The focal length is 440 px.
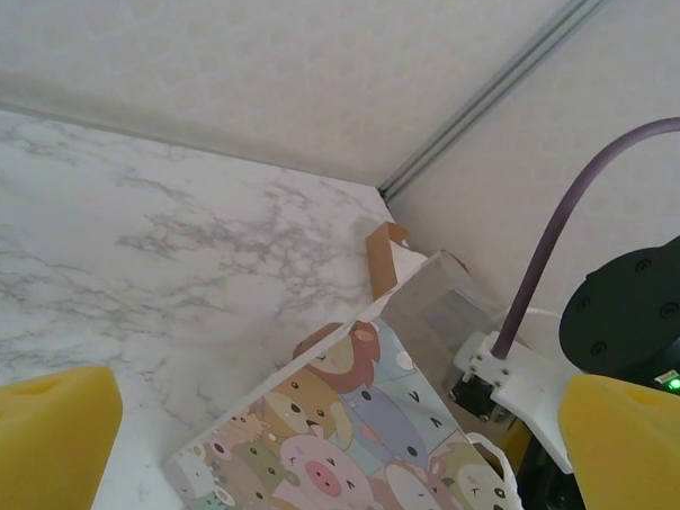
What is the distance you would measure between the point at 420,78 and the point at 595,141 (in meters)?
0.303

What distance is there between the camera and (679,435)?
0.067 meters

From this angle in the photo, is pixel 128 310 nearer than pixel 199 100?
Yes

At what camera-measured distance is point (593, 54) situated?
2.366 feet

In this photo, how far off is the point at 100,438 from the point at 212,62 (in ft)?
1.800

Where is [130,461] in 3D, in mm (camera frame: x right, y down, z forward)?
(-170, 166, 350)

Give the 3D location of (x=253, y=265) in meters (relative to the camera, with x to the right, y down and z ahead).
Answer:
(-0.111, 0.013, 0.570)

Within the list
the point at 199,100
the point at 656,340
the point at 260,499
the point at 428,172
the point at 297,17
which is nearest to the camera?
the point at 656,340

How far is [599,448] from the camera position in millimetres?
82

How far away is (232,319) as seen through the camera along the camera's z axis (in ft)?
1.634

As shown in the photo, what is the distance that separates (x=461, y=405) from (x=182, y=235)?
1.280ft

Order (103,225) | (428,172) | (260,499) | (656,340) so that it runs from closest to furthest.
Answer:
(656,340) → (260,499) → (103,225) → (428,172)

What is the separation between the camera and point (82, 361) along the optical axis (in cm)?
37.1

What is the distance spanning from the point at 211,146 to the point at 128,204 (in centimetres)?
19.6

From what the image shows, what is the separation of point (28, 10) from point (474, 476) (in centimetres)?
54.2

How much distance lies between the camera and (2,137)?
0.444 meters

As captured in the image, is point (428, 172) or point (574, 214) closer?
point (574, 214)

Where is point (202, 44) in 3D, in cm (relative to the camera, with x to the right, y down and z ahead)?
(-16.4, -25.0, 52.0)

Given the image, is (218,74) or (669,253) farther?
(218,74)

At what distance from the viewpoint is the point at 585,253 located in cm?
72.6

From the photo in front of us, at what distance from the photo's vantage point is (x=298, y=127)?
0.715 m

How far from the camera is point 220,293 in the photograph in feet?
1.669

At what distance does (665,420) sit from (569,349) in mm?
115
